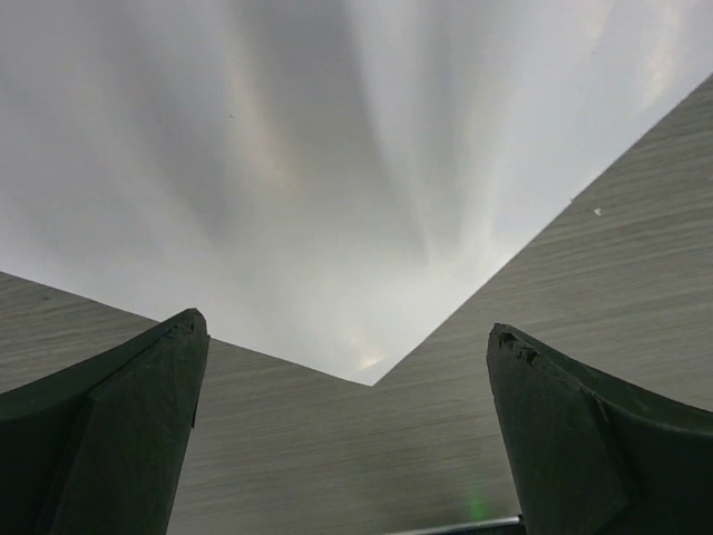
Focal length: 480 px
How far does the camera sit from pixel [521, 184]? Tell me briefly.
Relative to the camera, pixel [521, 184] sits at a depth of 0.153 m.
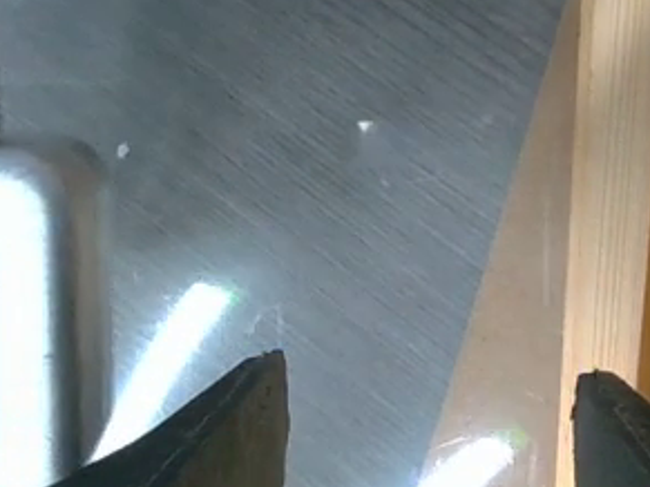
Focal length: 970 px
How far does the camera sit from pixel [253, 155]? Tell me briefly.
Relative to the camera, pixel [253, 155] sits at a depth of 0.260 m.
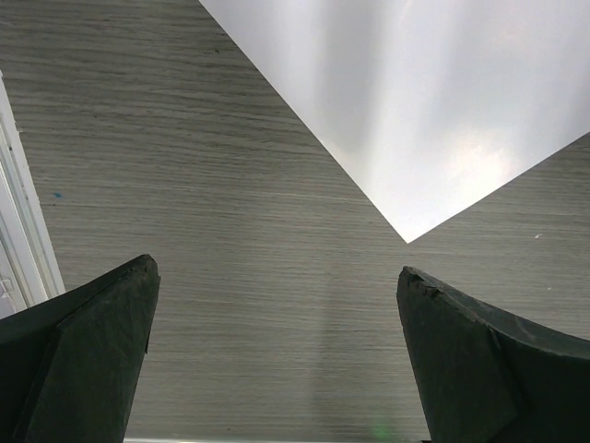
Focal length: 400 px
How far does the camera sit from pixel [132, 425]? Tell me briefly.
Relative to the camera, pixel [132, 425] sits at a depth of 0.316 m.
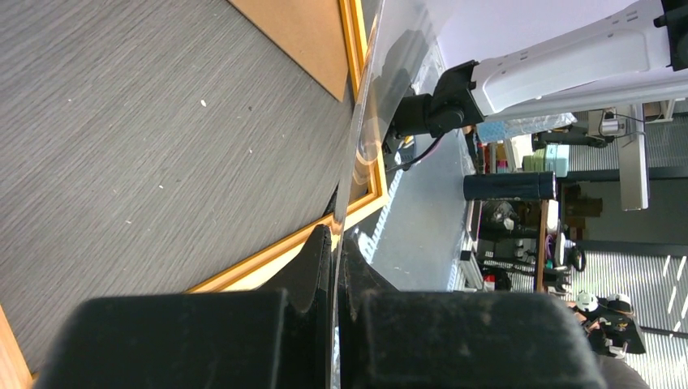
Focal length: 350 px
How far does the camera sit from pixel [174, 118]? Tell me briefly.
Relative to the camera, pixel [174, 118] sits at a depth of 0.275 m.
